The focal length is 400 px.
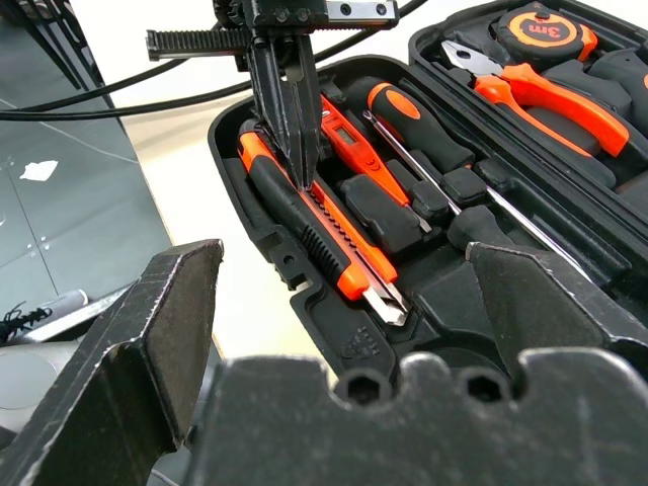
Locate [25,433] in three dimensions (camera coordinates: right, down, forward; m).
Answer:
(-0.037, 0.024, 0.050)

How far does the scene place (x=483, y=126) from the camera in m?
0.226

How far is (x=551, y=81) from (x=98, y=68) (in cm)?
35.2

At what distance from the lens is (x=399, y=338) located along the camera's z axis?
17.4cm

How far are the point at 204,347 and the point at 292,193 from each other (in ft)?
0.432

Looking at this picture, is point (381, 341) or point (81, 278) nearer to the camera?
point (381, 341)

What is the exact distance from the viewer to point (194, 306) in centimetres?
7.9

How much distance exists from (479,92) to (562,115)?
0.165 feet

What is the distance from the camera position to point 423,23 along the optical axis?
33.2cm

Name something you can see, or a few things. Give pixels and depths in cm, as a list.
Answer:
- utility knife (324, 228): 19.3 cm

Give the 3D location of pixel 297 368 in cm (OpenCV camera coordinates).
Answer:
(-0.3, 1.6, 5.2)

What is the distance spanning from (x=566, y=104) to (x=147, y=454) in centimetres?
27.2

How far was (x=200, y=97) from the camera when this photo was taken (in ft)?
0.950

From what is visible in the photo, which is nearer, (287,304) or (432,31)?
(287,304)

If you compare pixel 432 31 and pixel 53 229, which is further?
pixel 53 229

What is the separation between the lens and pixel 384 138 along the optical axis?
244 mm

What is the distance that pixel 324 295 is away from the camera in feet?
0.596

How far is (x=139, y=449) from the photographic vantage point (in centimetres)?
6.1
